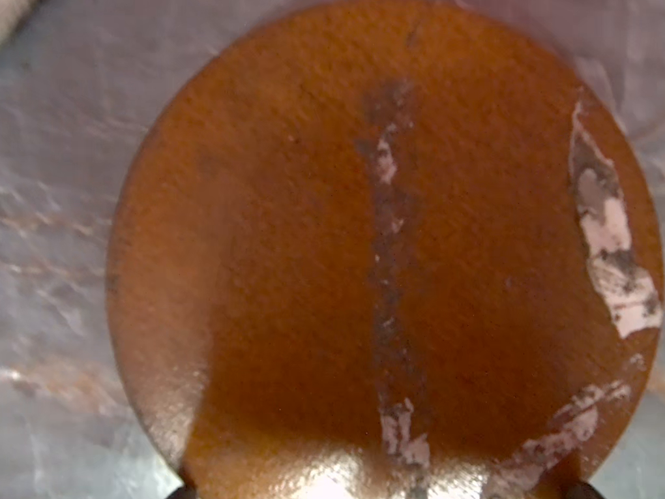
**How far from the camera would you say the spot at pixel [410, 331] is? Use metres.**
0.085 metres.

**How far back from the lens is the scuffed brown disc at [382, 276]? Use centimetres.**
8.4 centimetres.

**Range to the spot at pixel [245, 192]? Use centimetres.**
8.5 centimetres.

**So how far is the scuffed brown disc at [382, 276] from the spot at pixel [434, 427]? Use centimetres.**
3.2 centimetres.

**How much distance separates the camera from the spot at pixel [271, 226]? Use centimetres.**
8.5 centimetres.

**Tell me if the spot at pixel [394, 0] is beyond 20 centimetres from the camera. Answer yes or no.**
No.

